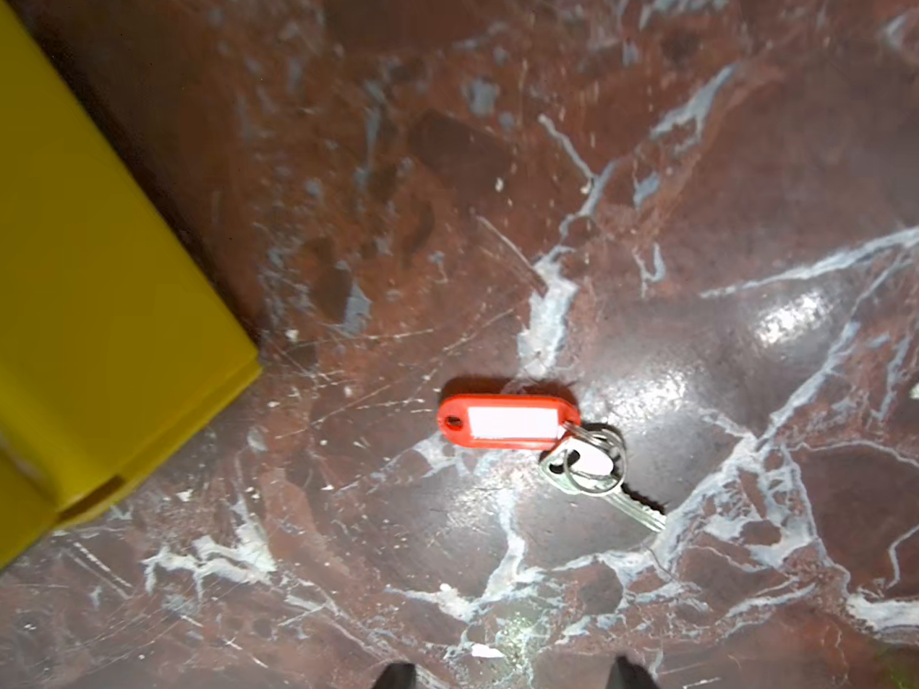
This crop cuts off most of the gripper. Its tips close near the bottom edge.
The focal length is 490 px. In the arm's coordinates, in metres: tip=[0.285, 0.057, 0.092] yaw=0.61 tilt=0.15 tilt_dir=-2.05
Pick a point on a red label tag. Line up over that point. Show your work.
Red label tag: at (531, 435)
Going straight down, the gripper lands at: (547, 433)
Error right in the image: about -0.006 m
Error up in the image: about -0.001 m
Image right, in the arm's axes = (cos(yaw), sin(yaw)) = (cos(0.61), sin(0.61)) = (0.820, 0.573)
Image up, in the arm's axes = (-sin(yaw), cos(yaw)) = (-0.573, 0.820)
Move = error right * image right + error up * image up = -0.006 * (0.820, 0.573) + (-0.001) * (-0.573, 0.820) = (-0.004, -0.004) m
Goal = tip + move = (0.285, 0.057) + (-0.004, -0.004) = (0.281, 0.053) m
Distance to move = sqrt((-0.004)^2 + (-0.004)^2) = 0.006 m
Lined up to begin with (within 0.02 m)? 0.006 < 0.02, so yes
